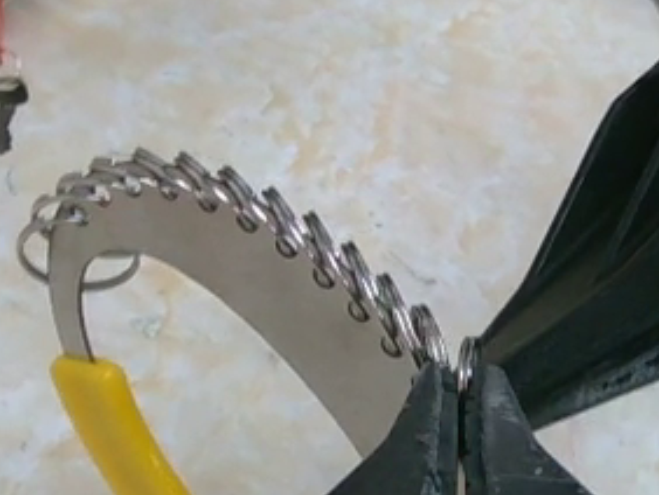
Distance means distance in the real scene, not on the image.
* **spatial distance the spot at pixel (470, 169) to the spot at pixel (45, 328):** 22.8 centimeters
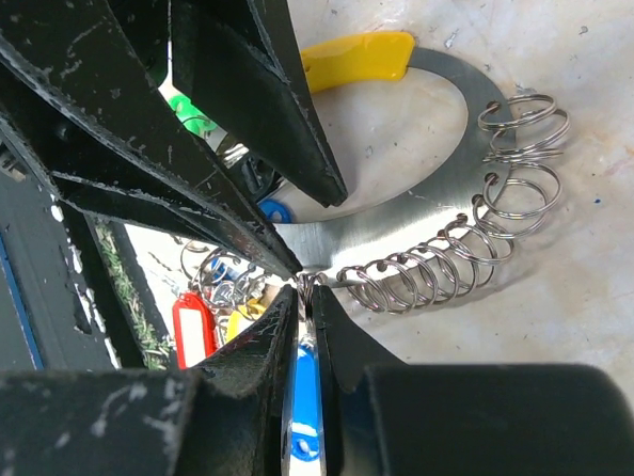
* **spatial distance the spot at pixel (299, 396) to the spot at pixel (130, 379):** 14.6 centimeters
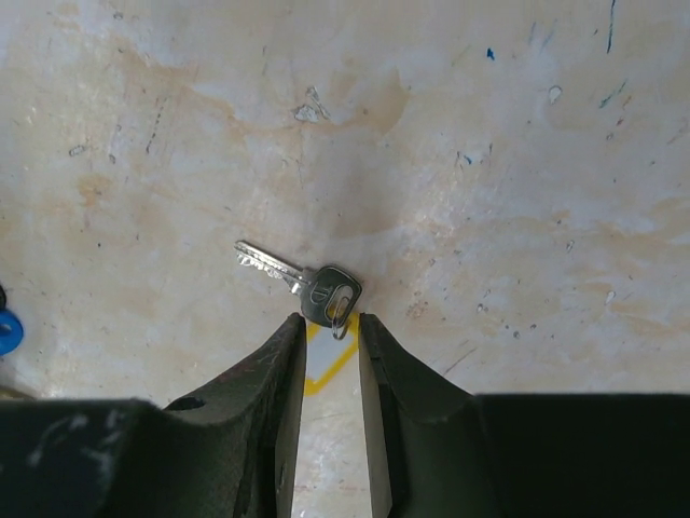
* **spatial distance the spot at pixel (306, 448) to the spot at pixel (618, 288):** 15.6 centimeters
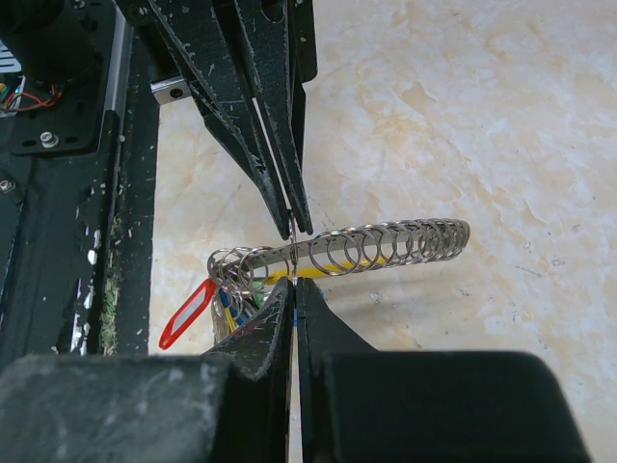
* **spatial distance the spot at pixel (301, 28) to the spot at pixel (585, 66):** 36.8 centimeters
